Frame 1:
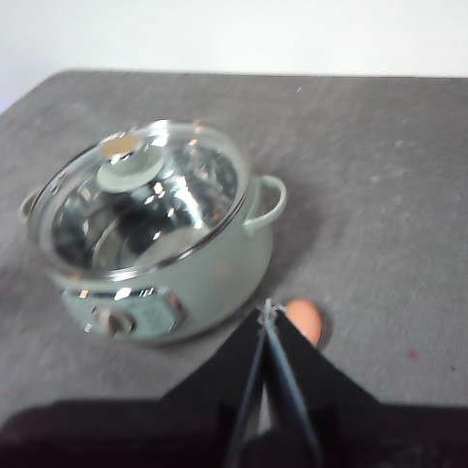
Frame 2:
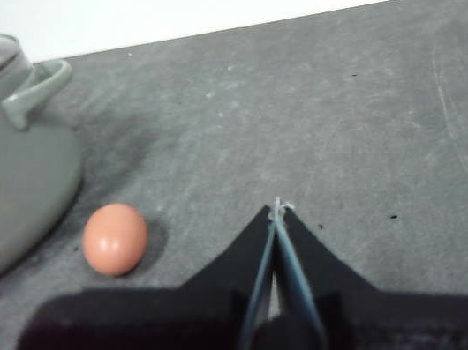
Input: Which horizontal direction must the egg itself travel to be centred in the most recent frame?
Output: right
